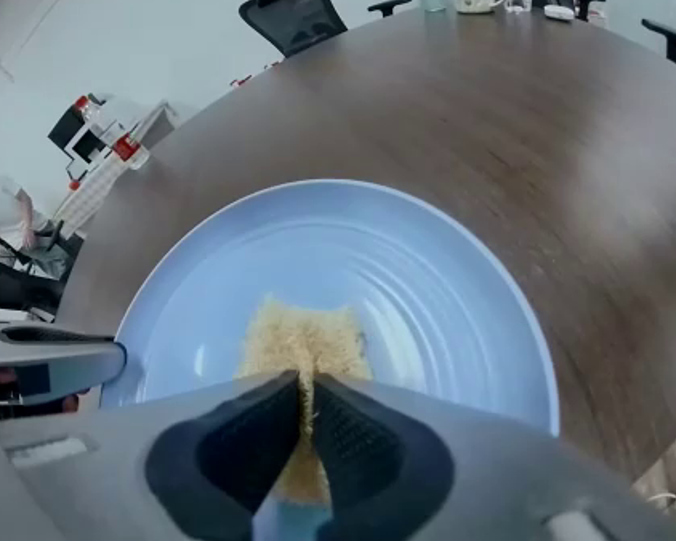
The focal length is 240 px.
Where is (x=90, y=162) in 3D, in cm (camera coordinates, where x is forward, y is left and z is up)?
(108.3, 171.9, 75.5)

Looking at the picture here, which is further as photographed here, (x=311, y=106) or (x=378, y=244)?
(x=311, y=106)

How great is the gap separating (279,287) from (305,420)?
8.3cm

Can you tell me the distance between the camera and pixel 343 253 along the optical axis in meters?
0.15

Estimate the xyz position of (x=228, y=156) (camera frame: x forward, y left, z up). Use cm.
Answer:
(29.2, 14.9, 15.9)

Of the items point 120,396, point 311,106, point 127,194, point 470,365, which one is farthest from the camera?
point 127,194

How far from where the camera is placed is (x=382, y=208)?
133 mm

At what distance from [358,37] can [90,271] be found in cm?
73.1

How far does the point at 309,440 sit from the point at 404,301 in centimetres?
8.3

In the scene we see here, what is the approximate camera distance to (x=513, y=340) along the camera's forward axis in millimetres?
92

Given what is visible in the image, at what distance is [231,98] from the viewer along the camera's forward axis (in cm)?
45.9

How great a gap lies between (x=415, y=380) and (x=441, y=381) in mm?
12

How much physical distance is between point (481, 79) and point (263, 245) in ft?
0.98

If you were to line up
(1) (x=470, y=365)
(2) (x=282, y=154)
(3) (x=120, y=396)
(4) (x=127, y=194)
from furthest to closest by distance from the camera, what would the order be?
(4) (x=127, y=194) > (2) (x=282, y=154) > (3) (x=120, y=396) > (1) (x=470, y=365)

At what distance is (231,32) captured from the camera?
144.4cm

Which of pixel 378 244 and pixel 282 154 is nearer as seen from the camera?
pixel 378 244

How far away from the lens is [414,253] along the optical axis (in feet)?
0.41

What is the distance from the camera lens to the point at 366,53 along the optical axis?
34.3 cm

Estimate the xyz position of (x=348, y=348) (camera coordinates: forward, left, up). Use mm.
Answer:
(123, -6, -40)

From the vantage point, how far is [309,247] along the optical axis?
16.1 cm

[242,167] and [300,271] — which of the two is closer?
[300,271]

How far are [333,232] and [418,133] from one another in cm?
12.9

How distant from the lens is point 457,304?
4.38 inches
